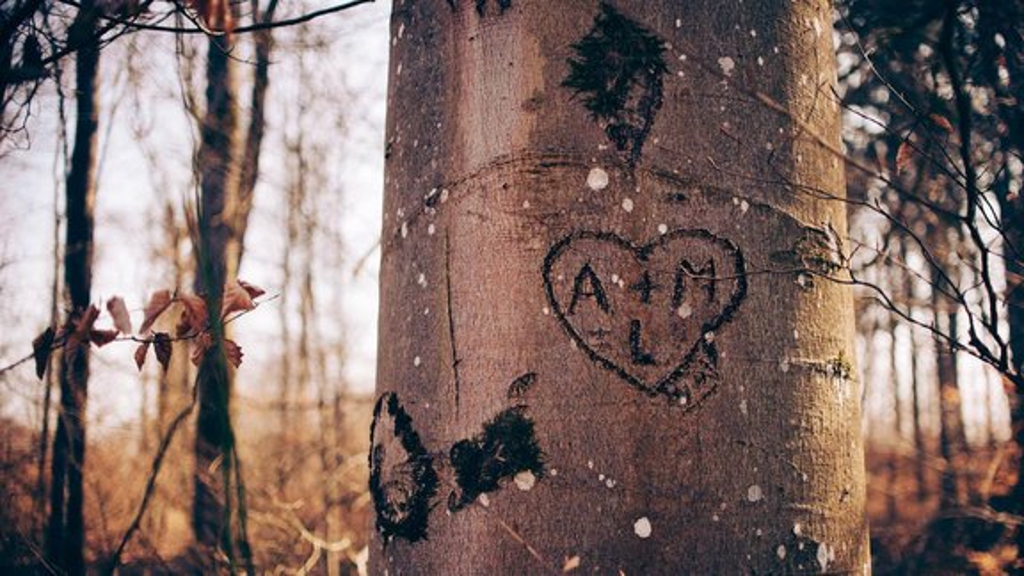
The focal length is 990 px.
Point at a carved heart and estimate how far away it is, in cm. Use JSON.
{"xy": [648, 304], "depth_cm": 83.4}
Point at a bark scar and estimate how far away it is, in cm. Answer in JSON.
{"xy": [452, 320], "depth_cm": 87.1}
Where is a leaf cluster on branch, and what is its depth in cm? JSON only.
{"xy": [150, 315], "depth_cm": 108.8}
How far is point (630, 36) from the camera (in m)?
0.875
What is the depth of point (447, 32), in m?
0.938
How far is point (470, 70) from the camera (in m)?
0.913
